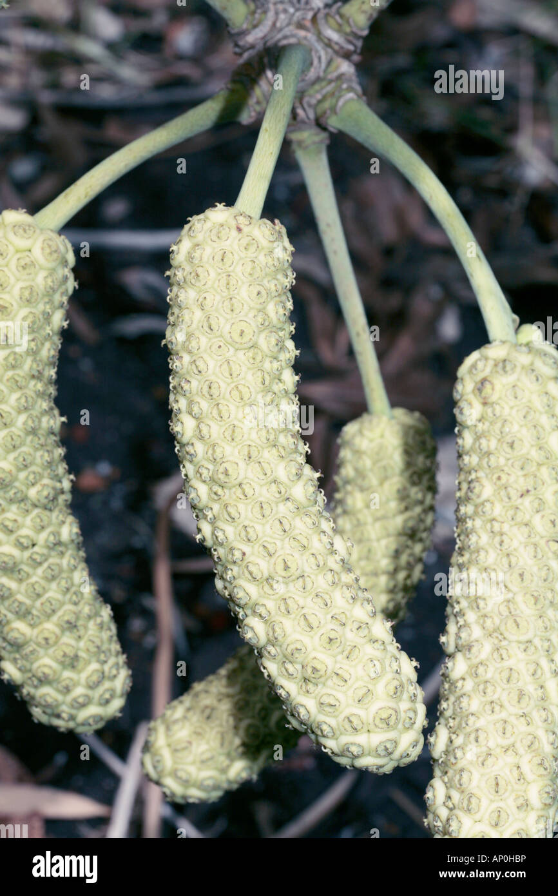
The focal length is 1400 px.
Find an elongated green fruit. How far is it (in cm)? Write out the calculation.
Pixel: (274, 497)
Opposite edges: (193, 220), (359, 766)
Apparent size = sqrt((359 - 193)^2 + (766 - 220)^2) = 571 px
Physical size ≈ 11.0 cm
Distance from the camera = focal length * physical size / apparent size = 1400 * 11.0 / 571 = 27.0 cm
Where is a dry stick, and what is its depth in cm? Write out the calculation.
Pixel: (161, 654)
Opposite edges: (153, 837), (172, 498)
Apparent size = sqrt((172 - 153)^2 + (837 - 498)^2) = 340 px
Physical size ≈ 10.7 cm
Distance from the camera = focal length * physical size / apparent size = 1400 * 10.7 / 340 = 44.1 cm
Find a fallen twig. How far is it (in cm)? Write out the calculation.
Pixel: (127, 788)
Opposite edges: (116, 838), (144, 722)
Apparent size = sqrt((144 - 116)^2 + (838 - 722)^2) = 119 px
Physical size ≈ 3.7 cm
Distance from the camera = focal length * physical size / apparent size = 1400 * 3.7 / 119 = 43.5 cm
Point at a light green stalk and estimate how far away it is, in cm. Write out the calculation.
Pixel: (341, 266)
Opposite edges: (296, 132), (381, 411)
Apparent size = sqrt((381 - 296)^2 + (411 - 132)^2) = 292 px
Physical size ≈ 6.8 cm
Distance from the camera = focal length * physical size / apparent size = 1400 * 6.8 / 292 = 32.6 cm
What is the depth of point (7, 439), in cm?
29.0
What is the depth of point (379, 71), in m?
0.54
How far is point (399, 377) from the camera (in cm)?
49.5
